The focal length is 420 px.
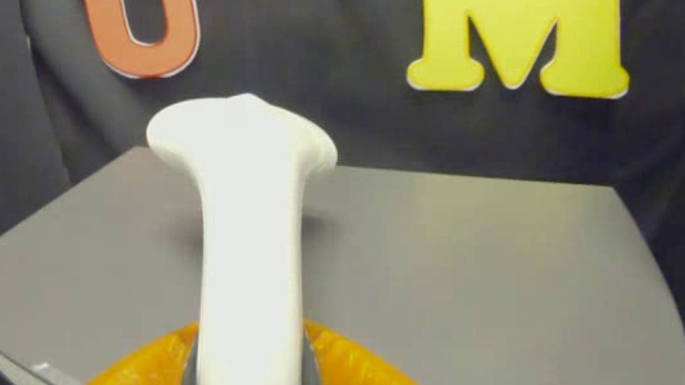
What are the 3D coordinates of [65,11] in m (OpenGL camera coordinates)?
(-0.553, 0.426, -0.636)

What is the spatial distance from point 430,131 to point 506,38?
0.711 feet

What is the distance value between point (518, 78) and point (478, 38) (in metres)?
0.10

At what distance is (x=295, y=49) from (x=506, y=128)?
37.7cm

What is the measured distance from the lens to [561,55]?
55.2 centimetres

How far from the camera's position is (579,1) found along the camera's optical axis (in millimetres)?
495

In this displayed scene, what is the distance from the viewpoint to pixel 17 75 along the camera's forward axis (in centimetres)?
66.8

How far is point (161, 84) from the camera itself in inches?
27.97

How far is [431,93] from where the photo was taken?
2.093 feet

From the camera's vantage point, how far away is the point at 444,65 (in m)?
0.61

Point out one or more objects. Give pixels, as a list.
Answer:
- garment steamer [247,270]
- grey table [519,281]

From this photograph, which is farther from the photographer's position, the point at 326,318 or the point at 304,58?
the point at 304,58

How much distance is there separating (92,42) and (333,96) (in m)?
0.52

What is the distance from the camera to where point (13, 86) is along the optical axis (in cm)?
66.4

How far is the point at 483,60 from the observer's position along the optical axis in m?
0.59

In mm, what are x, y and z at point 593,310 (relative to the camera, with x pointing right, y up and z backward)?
(178, -95, -237)

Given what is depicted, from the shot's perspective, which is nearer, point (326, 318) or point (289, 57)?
point (326, 318)
